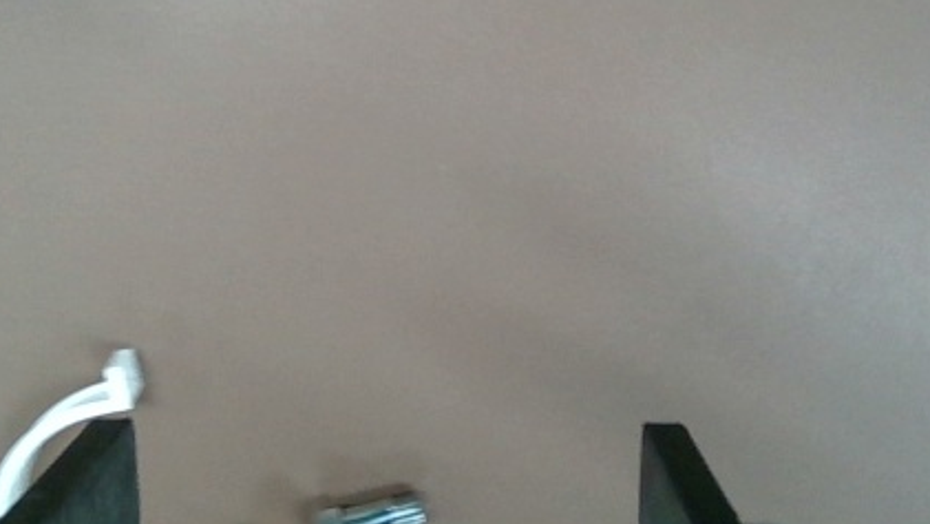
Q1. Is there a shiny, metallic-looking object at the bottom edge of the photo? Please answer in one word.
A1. Yes

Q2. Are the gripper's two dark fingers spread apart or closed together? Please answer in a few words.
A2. Spread apart

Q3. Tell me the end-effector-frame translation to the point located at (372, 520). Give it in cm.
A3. 2.9 centimetres left, 17.3 centimetres down and 29.8 centimetres forward, relative to the hand.

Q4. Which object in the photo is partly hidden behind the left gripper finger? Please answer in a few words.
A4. The curved white object

